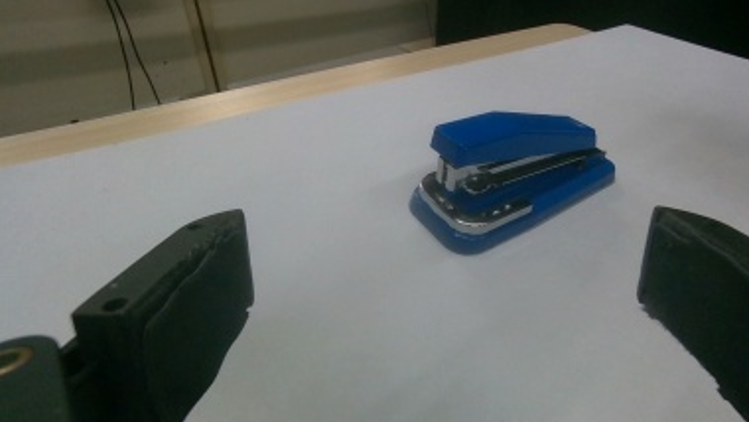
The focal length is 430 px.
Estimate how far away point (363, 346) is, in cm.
18.0
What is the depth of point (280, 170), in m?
0.281
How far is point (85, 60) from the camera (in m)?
1.114
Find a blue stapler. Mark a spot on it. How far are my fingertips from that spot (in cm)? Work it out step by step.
Where the fingertips would meet: pixel (441, 224), depth ≈ 11.2 cm
Blue stapler: pixel (523, 164), depth ≈ 24.3 cm
Ahead = object depth − fingertip depth = 24.3 − 11.2 = 13.1 cm
Right of the fingertips ≈ 5.9 cm
Down from the fingertips ≈ -2.6 cm
Distance = √(ahead² + right² + down²) = √(13.1² + 5.9² + (-2.6)²) = 14.6 cm
